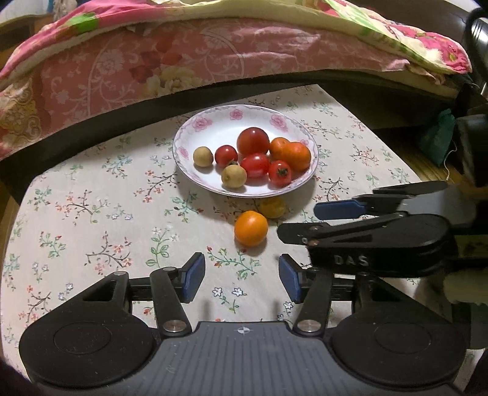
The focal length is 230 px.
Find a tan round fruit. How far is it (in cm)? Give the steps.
Location: (202, 156)
Opposite edges: (201, 146), (204, 167)
Apparent size = √((204 − 201)² + (167 − 146)²) = 21 px
Physical size ≈ 2.5 cm
Distance = focal length × physical size ÷ apparent size = 230 × 2.5 ÷ 21 = 27.4 cm
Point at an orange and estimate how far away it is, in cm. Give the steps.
Location: (251, 224)
Opposite edges: (245, 245), (256, 212)
Apparent size = √((256 − 245)² + (245 − 212)²) = 35 px
Physical size ≈ 3.4 cm
Distance = focal length × physical size ÷ apparent size = 230 × 3.4 ÷ 35 = 22.3 cm
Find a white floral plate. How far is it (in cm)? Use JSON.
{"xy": [216, 127], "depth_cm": 32.2}
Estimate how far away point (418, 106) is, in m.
0.658
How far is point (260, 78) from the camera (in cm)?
35.2
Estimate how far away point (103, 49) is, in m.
0.219
